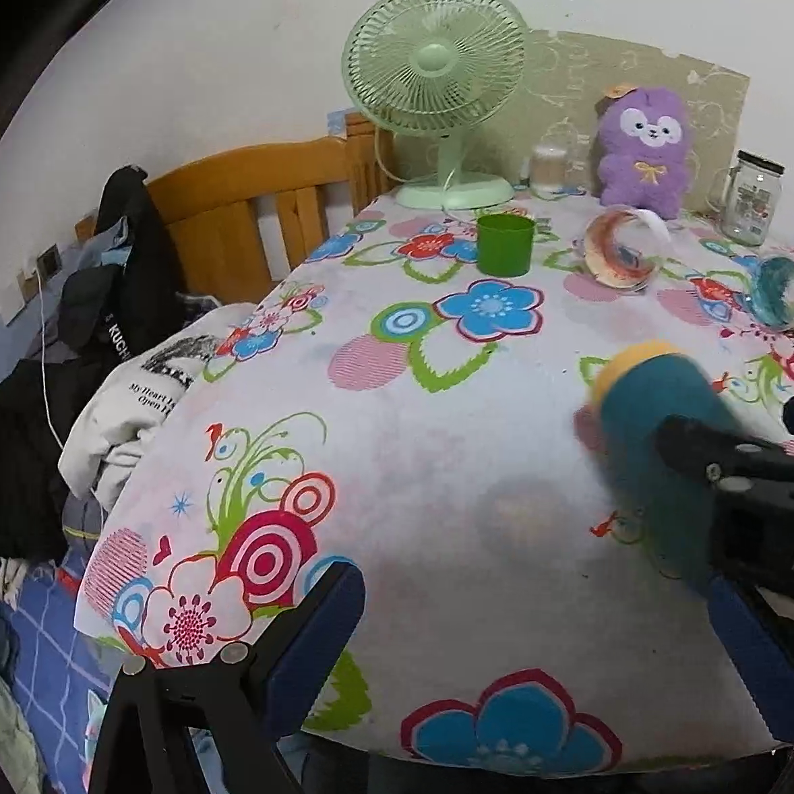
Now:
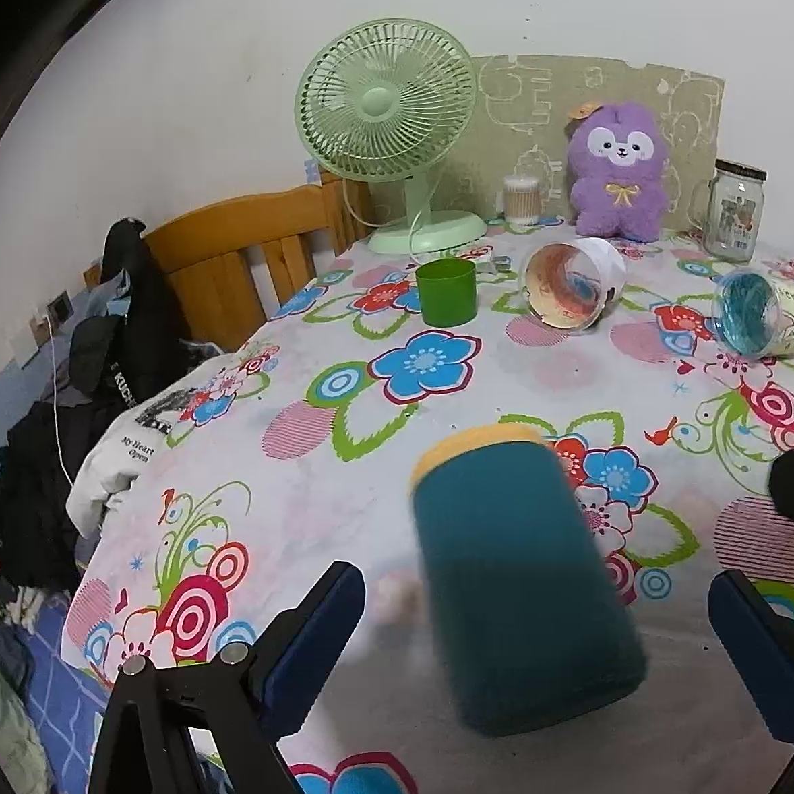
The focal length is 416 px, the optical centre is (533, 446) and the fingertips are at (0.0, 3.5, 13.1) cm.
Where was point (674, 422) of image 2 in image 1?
[726, 376]
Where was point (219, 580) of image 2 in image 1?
[299, 514]
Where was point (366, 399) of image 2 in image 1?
[440, 336]
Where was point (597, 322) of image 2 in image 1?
[647, 285]
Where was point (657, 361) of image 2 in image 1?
[702, 324]
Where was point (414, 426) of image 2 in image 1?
[498, 363]
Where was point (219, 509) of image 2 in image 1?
[286, 441]
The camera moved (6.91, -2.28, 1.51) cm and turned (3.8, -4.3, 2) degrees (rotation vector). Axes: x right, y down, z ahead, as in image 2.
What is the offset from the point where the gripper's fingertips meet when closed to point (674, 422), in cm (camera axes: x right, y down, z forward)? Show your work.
In image 1: (726, 376)
Lens distortion: too large to triangulate
Estimated depth ~ 24.9 cm
Right of the camera ~ 8.8 cm
Down from the camera ~ -1.5 cm
From the fingertips = (right, down, depth) - fingertips = (8.8, -1.5, 24.9) - (0.0, 3.5, 13.1) = (8.8, -5.0, 11.8) cm
Between the fingers? no
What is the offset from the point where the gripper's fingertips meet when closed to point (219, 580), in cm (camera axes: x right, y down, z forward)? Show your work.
In image 1: (299, 514)
Lens distortion: too large to triangulate
Estimated depth ~ 16.5 cm
Right of the camera ~ -16.7 cm
Down from the camera ~ 7.1 cm
From the fingertips = (right, down, depth) - fingertips = (-16.7, 7.1, 16.5) - (0.0, 3.5, 13.1) = (-16.7, 3.6, 3.4) cm
Between the fingers? no
